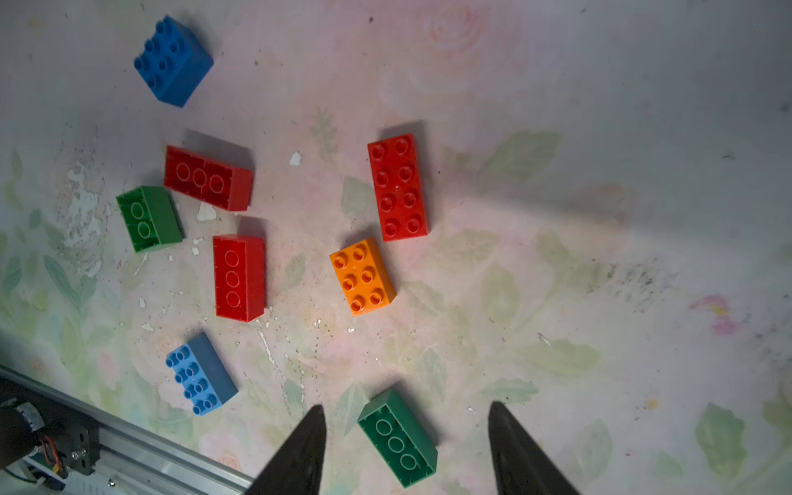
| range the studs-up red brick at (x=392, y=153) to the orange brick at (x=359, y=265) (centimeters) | 8 |
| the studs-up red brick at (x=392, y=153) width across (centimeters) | 3 |
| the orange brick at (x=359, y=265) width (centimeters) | 4 |
